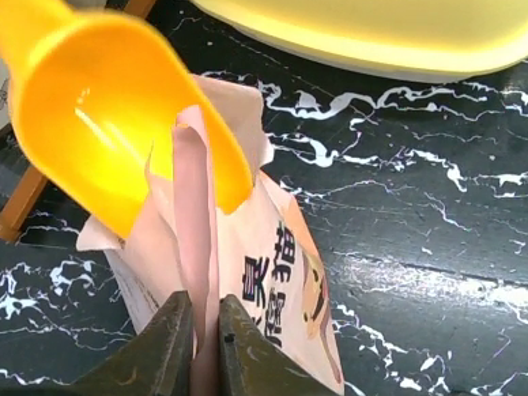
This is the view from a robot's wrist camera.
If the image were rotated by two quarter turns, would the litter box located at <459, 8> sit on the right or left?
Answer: left
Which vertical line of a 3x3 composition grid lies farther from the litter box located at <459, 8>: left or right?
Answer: left
